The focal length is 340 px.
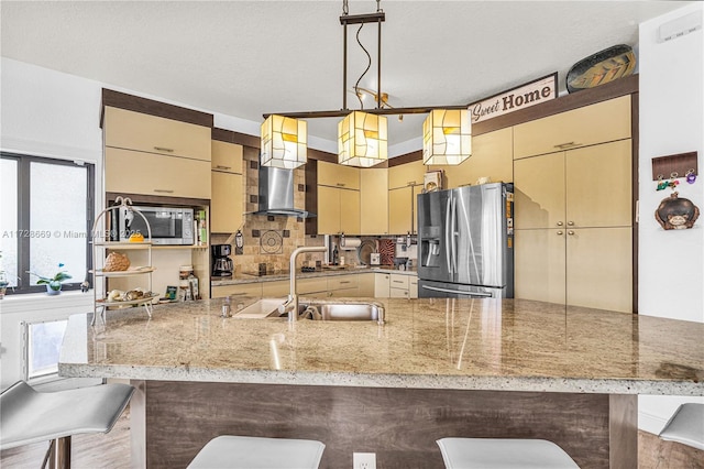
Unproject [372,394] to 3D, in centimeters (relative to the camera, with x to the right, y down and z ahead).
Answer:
(7, 58, 125)

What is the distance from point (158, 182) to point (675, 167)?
366cm

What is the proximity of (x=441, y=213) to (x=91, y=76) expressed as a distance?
10.7 ft

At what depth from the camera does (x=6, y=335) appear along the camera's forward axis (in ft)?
8.23

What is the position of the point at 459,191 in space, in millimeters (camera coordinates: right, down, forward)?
(997, -404, 3199)

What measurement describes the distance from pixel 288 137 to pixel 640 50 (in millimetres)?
2392

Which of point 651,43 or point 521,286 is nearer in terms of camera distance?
point 651,43

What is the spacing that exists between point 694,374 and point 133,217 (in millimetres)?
3251

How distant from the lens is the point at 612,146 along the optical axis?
2.44 meters

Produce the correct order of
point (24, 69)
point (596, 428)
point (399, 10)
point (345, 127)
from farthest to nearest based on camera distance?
1. point (24, 69)
2. point (399, 10)
3. point (345, 127)
4. point (596, 428)

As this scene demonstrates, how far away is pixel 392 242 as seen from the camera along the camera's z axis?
487 centimetres

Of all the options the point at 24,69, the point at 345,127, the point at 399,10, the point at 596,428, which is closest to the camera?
the point at 596,428

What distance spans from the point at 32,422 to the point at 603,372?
64.9 inches

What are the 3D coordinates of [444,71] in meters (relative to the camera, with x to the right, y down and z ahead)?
(0.75, -1.33, 2.79)

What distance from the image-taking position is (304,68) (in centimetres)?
276

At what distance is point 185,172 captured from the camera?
3006 millimetres

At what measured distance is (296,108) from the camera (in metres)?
3.50

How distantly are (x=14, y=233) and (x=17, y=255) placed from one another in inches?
6.7

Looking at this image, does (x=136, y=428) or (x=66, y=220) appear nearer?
(x=136, y=428)

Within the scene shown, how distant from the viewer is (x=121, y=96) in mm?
2693

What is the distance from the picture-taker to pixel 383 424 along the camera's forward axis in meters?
1.25

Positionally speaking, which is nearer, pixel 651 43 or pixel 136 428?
pixel 136 428

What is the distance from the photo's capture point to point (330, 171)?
4352 millimetres
